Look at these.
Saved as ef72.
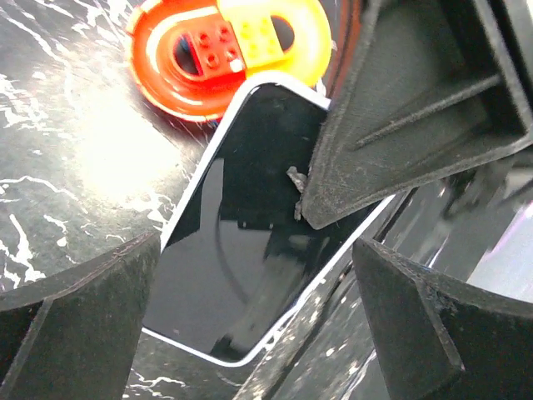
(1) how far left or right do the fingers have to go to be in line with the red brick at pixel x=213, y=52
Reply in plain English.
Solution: Compared with the fingertips, the red brick at pixel x=213, y=52 sits off to the side by 33mm left.
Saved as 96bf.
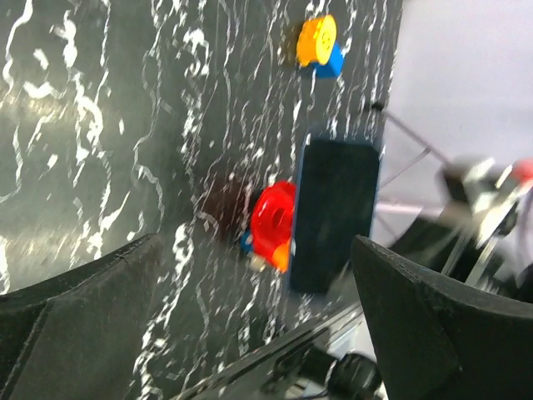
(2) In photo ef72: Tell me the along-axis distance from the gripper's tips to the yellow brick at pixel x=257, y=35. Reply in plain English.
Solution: The approach depth from the fingertips to the yellow brick at pixel x=257, y=35 is about 170mm.
